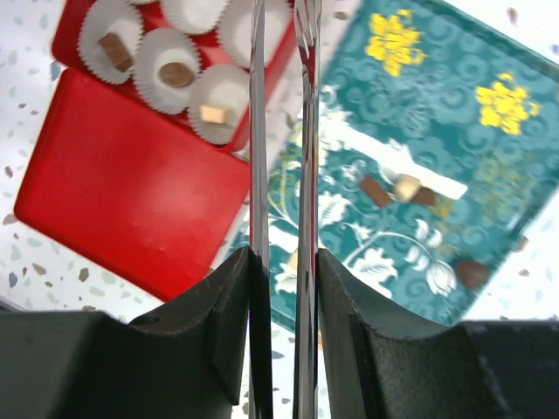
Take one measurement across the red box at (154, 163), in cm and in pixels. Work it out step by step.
Physical size ≈ 25.1 cm
Endpoints: (50, 107), (238, 210)
Size in pixels = sqrt((238 - 50)^2 + (210 - 107)^2) = 214 px
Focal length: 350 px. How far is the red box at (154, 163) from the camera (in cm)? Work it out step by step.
Distance from the camera = focal length * physical size / size in pixels = 350 * 25.1 / 214 = 41.1 cm
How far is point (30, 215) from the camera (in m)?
0.427
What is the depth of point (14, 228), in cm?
43.4
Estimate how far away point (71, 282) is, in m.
0.440
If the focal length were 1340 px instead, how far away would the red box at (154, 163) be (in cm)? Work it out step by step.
Distance from the camera = focal length * physical size / size in pixels = 1340 * 25.1 / 214 = 157.2 cm
